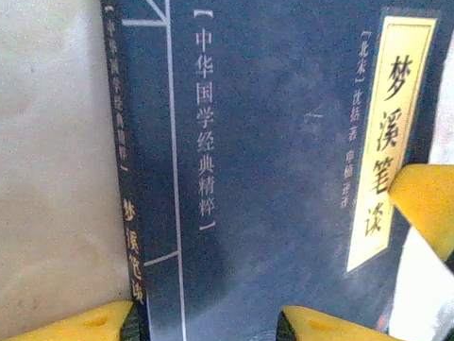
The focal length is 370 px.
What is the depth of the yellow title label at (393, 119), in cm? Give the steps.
True size ≈ 9.3 cm
Edges: (374, 256), (409, 16)
Size in pixels = √((409 − 374)² + (256 − 16)²) = 243 px
Distance = focal length × true size ÷ size in pixels = 370 × 9.3 ÷ 243 = 14.2 cm
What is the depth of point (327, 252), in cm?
13.2
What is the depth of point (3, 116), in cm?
6.4
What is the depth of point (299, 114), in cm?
10.2
